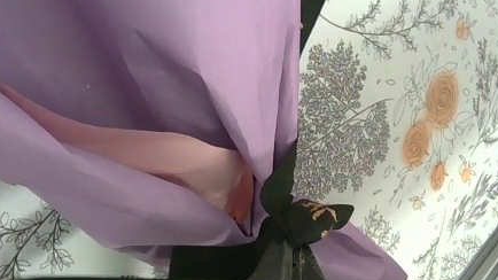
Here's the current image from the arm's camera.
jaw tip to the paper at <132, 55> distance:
3.1 inches.
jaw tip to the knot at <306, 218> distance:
0.5 inches.
